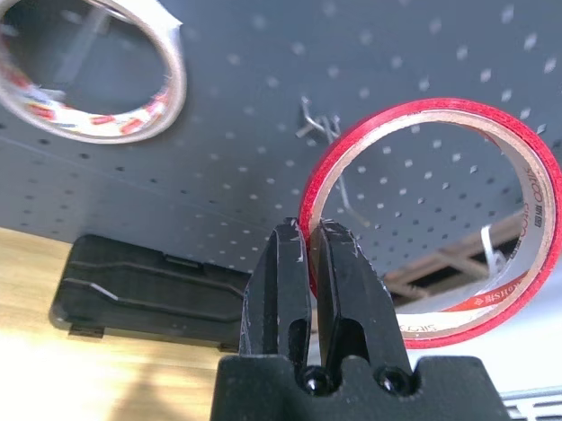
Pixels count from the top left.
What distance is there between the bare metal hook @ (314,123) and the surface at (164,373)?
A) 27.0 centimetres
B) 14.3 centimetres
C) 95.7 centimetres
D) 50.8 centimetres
A
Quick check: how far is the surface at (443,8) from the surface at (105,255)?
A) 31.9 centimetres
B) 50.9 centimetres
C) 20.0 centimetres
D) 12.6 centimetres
A
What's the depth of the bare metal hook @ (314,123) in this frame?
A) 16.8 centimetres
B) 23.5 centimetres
B
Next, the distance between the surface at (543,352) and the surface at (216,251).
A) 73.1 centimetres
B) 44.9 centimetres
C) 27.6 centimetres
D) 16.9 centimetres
B
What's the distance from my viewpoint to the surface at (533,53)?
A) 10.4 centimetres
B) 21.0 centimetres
B
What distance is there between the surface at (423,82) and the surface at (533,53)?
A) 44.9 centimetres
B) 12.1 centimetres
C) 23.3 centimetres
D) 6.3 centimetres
D
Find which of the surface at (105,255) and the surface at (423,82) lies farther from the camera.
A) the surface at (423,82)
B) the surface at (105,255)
B
